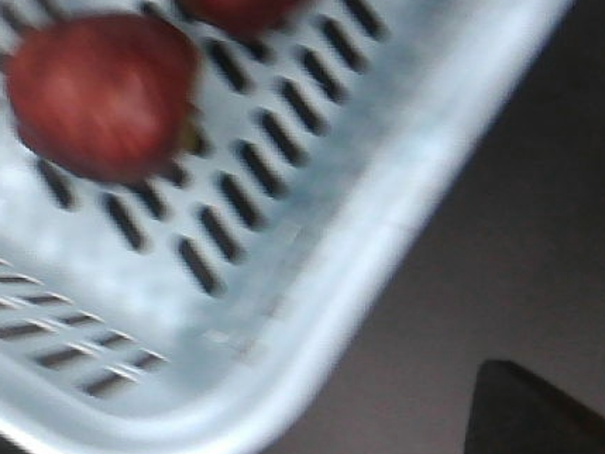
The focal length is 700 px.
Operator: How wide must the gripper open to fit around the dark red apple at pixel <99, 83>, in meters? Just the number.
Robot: 0.076
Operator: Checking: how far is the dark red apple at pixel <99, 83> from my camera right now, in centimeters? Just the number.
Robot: 27.6
